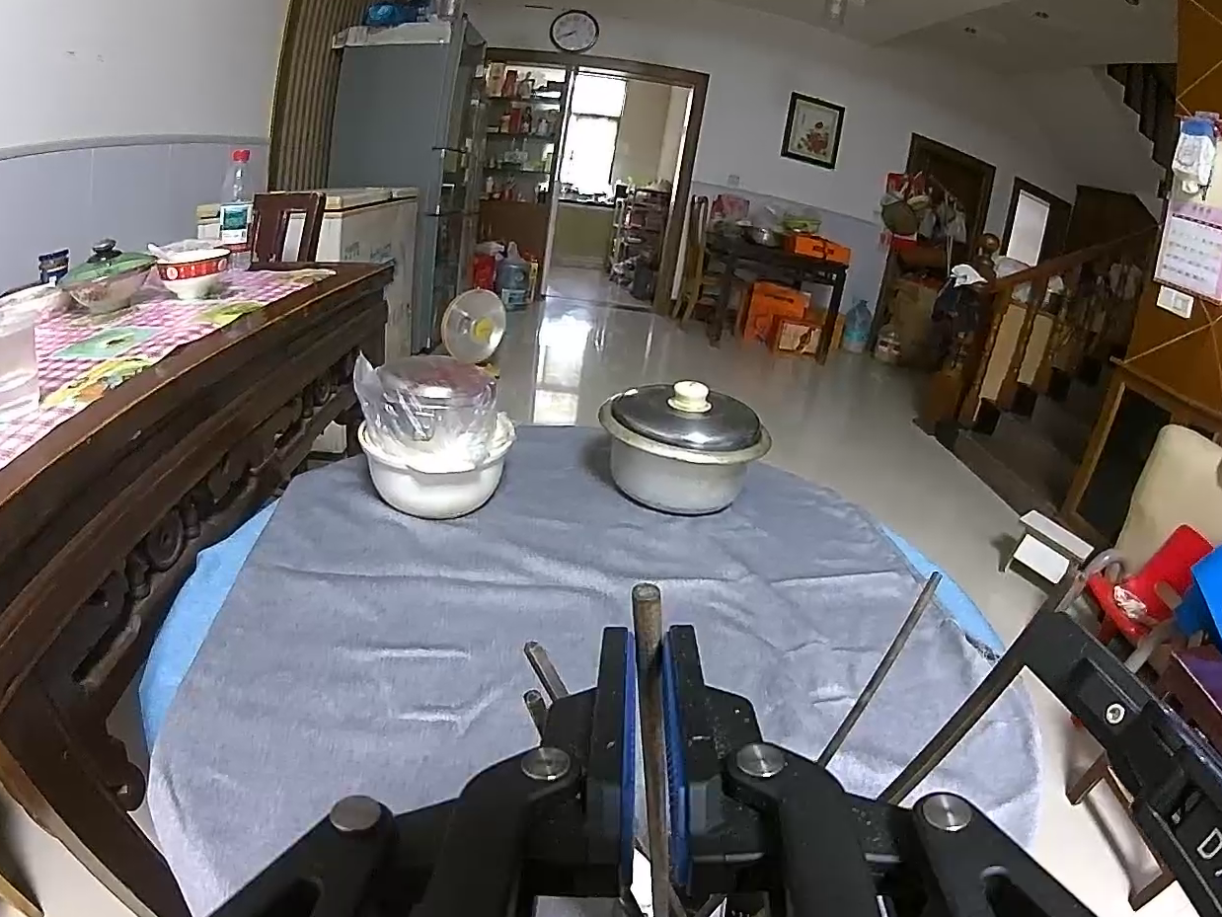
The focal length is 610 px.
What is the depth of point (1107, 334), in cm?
286.8
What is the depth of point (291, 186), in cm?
219.7
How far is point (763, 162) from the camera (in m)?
4.299
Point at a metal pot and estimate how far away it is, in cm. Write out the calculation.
Location: (685, 445)
Edges: (611, 462), (767, 431)
Span in pixels = sqrt((767 - 611)^2 + (462 - 431)^2) = 159 px
Physical span ≈ 19.9 cm
Depth = focal length * physical span / span in pixels = 610 * 19.9 / 159 = 76.3 cm
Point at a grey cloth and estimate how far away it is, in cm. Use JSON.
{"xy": [361, 654], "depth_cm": 45.9}
